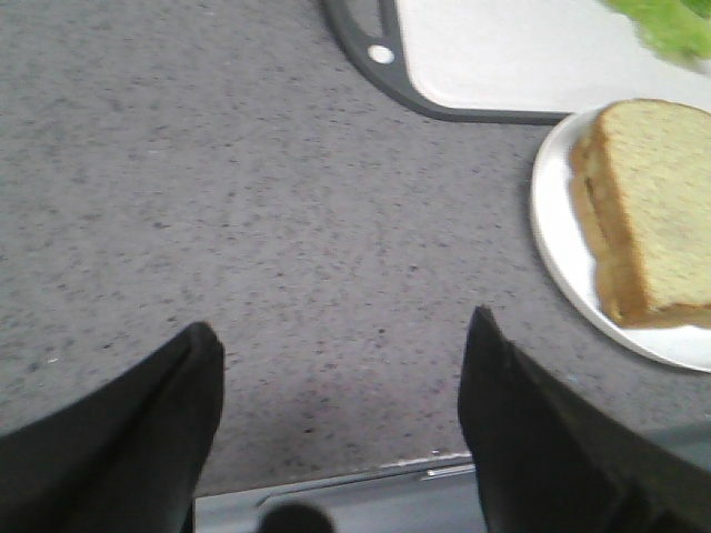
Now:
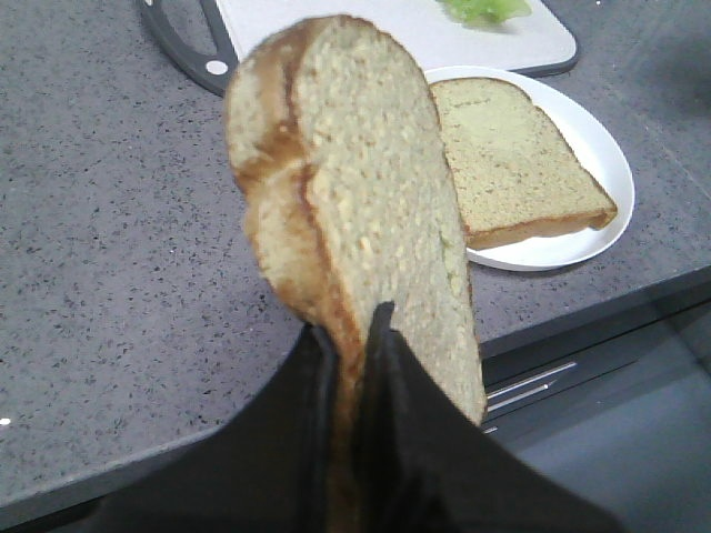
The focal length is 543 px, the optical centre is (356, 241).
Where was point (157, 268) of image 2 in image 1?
[281, 273]
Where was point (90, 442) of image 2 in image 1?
hidden
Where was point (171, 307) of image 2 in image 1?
[288, 322]
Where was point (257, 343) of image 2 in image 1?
[368, 385]
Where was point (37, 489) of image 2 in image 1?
hidden
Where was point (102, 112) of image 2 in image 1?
[254, 82]
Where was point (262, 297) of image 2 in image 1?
[382, 331]
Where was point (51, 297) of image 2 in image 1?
[171, 283]
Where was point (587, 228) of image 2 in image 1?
out of view
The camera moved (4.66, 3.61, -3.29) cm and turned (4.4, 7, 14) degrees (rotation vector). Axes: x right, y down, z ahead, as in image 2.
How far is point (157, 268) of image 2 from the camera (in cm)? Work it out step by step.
Same point in image 1: (281, 273)
Lens distortion: small
With the camera's turn undone = (281, 273) rotated by (-4.4, -7, -14) degrees = (227, 342)
Disparity in y = 342 - 268 = 74 px
Pixels from centre = 342 - 241 = 101 px
Depth = (focal length * move down - pixels from centre * move ahead) / disparity = (543 * 3.61 - 101 * (-3.29)) / 74 = (1960.23 - (-332.29)) / 74 = 2292.52 / 74 = 31.0 cm
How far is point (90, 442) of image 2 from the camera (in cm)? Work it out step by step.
Same point in image 1: hidden, so can't triangulate
Estimated depth ≈ 25.0 cm
